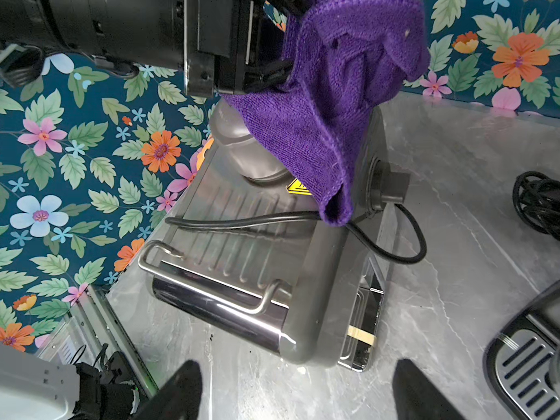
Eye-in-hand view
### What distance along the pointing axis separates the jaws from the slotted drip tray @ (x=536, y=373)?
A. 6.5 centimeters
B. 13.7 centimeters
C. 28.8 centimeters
B

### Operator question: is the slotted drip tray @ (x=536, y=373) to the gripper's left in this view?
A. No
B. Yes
A

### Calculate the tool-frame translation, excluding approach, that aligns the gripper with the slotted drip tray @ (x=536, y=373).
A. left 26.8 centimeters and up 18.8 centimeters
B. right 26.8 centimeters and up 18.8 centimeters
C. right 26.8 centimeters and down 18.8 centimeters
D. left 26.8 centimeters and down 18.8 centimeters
C

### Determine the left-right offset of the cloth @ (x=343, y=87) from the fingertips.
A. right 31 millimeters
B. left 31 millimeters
A

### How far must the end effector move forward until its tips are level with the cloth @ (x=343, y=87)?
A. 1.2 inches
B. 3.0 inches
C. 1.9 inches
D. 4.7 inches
D

